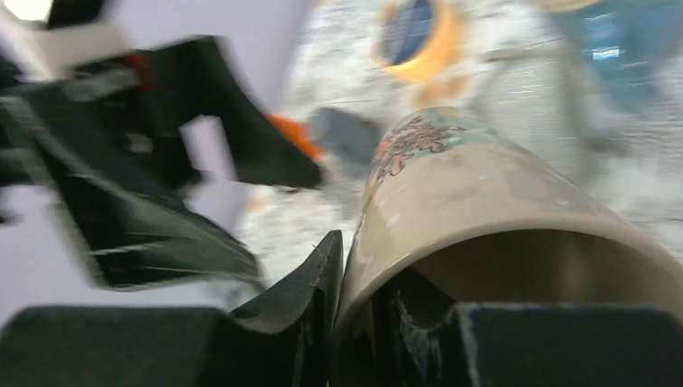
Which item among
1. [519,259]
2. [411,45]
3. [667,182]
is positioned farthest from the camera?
[411,45]

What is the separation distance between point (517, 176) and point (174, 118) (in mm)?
204

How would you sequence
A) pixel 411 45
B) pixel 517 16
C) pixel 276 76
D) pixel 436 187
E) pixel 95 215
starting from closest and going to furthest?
pixel 436 187 → pixel 95 215 → pixel 517 16 → pixel 411 45 → pixel 276 76

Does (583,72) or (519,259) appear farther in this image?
(583,72)

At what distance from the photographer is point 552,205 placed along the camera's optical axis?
8.3 cm

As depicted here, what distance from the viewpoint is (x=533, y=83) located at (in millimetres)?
349

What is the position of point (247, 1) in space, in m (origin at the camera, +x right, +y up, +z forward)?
(-0.177, 0.364, 0.747)

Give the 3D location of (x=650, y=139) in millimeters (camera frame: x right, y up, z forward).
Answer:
(231, 40, 281)

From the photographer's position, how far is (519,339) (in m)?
0.032

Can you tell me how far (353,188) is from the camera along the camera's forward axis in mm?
544

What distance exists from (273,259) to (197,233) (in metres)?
0.498

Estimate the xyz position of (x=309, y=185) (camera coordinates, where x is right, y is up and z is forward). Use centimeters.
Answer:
(-2.1, 0.5, 26.4)

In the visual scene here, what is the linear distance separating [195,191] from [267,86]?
56.3cm

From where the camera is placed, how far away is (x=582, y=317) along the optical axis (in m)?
0.032

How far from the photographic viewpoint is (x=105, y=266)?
0.192m

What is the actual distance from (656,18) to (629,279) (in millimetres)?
228

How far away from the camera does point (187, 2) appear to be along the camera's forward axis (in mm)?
701

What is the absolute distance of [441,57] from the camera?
0.455 meters

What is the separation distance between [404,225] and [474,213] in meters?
0.018

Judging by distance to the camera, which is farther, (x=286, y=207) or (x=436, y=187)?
(x=286, y=207)

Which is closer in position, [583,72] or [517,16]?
[583,72]

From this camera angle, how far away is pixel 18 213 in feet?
2.147
